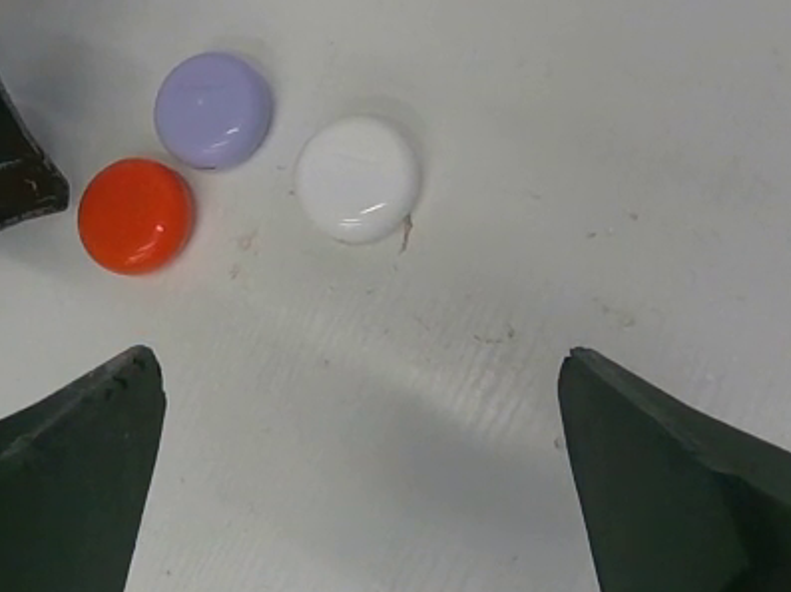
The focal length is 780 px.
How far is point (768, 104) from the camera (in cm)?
28.5
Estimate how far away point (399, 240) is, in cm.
30.8
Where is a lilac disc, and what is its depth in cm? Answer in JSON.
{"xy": [214, 108], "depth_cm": 31.5}
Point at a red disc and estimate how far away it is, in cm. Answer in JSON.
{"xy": [138, 206], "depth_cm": 31.5}
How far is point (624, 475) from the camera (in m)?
0.115
